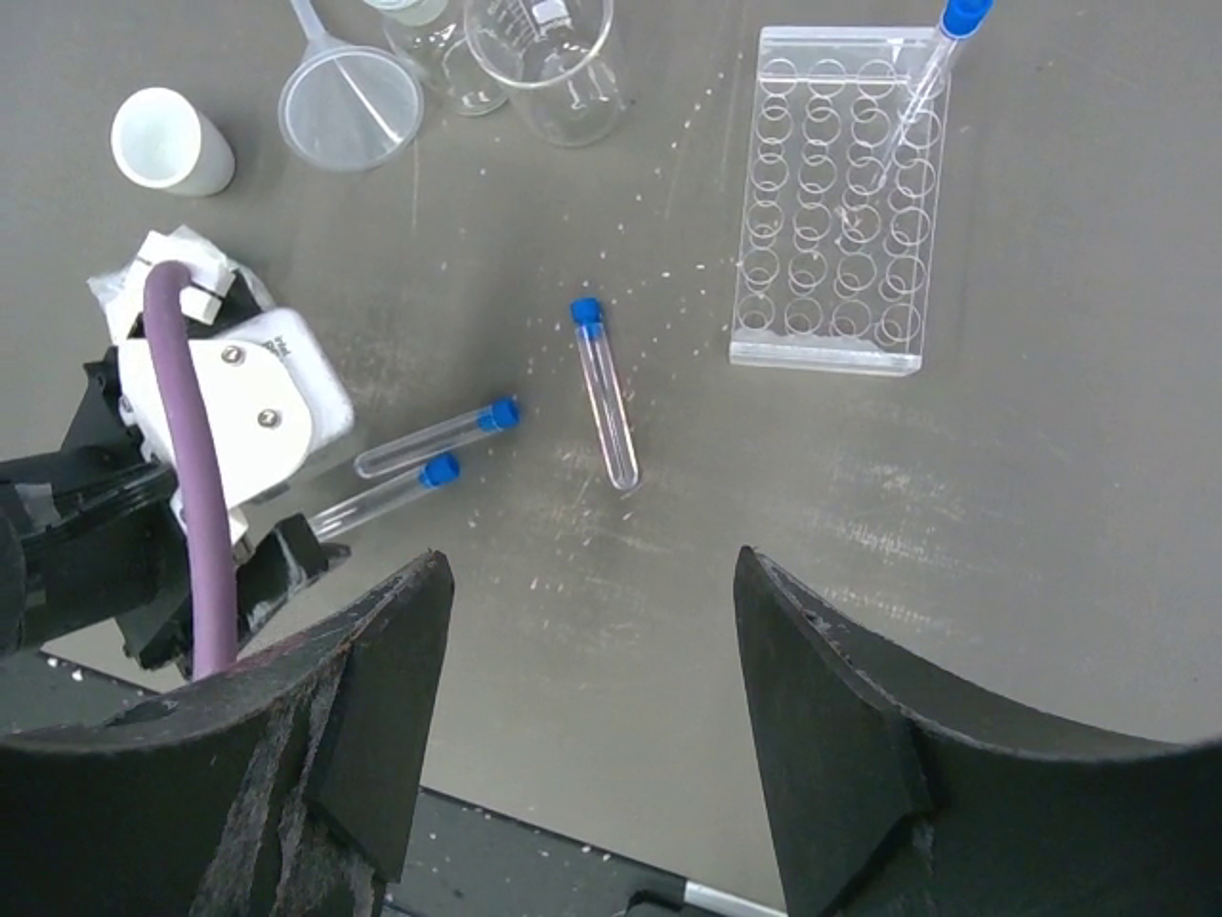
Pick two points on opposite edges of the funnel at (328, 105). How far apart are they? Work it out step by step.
Real size: about 5.8 cm
Opposite edges: (298, 153), (367, 45)
Size in the image = sqrt((367 - 298)^2 + (153 - 45)^2) = 128 px
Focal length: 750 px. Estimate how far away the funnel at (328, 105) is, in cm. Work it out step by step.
Distance = focal length * real size / size in the image = 750 * 5.8 / 128 = 34.0 cm
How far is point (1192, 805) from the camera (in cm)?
4.0
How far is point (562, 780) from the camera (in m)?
0.357
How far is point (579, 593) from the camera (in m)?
0.353
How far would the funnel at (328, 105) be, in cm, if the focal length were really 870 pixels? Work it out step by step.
Distance = focal length * real size / size in the image = 870 * 5.8 / 128 = 39.4 cm
